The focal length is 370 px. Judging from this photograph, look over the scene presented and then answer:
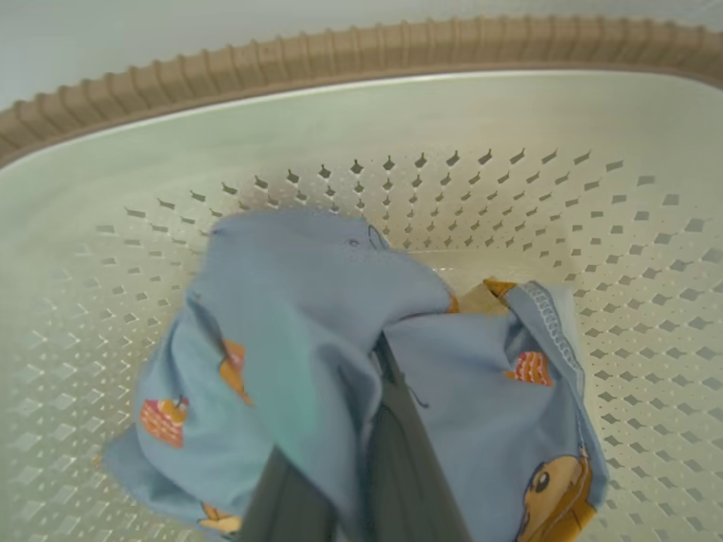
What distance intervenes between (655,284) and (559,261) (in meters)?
0.04

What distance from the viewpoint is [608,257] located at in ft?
0.49

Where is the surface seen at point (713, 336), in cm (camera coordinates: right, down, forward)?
(12.4, 2.3, 12.5)

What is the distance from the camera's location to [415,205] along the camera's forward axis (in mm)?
142

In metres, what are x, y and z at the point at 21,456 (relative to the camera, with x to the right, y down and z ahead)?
(-0.124, 0.068, 0.130)

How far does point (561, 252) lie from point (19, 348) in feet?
0.71

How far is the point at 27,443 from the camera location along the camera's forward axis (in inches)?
5.21

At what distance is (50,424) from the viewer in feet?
0.46

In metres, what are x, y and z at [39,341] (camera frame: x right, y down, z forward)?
(-0.118, 0.026, 0.132)

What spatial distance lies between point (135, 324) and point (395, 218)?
0.12 m

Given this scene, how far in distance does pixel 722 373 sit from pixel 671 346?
19 millimetres

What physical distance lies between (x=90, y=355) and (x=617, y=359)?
233mm

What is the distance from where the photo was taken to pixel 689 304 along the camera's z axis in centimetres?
13.0

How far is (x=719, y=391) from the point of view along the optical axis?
0.420 feet

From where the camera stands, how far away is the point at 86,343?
149 millimetres

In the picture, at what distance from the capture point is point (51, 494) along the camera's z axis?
14.0 centimetres

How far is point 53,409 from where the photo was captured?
141 mm
